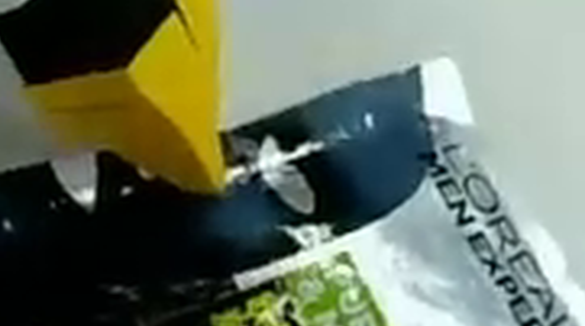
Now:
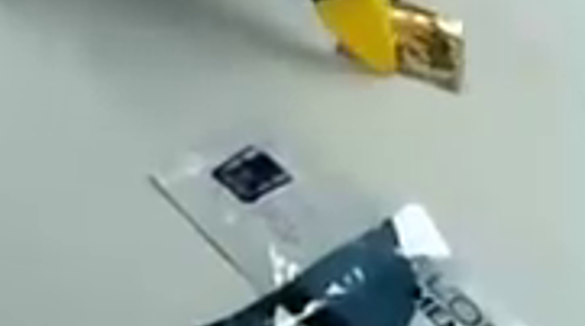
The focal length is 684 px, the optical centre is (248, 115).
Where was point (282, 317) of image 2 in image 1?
[270, 151]
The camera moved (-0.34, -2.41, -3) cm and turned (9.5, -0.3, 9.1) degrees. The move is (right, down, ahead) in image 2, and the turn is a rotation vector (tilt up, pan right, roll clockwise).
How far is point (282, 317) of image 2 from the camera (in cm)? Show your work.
Match in image 1: (270, 151)
Lens distortion: too large to triangulate
Depth by eye ≈ 19.9 cm
